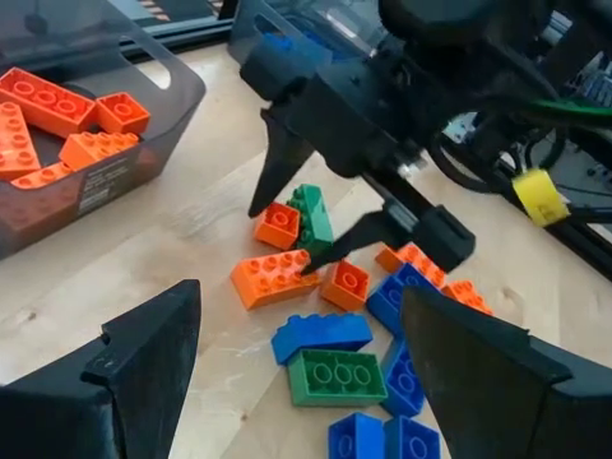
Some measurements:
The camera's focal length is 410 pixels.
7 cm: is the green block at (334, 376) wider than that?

No

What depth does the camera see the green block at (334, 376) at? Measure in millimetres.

About 278 mm

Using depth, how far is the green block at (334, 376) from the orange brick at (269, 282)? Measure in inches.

About 3.1 in

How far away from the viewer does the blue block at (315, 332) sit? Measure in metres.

About 0.280 m

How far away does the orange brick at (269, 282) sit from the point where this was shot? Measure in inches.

About 12.0 in

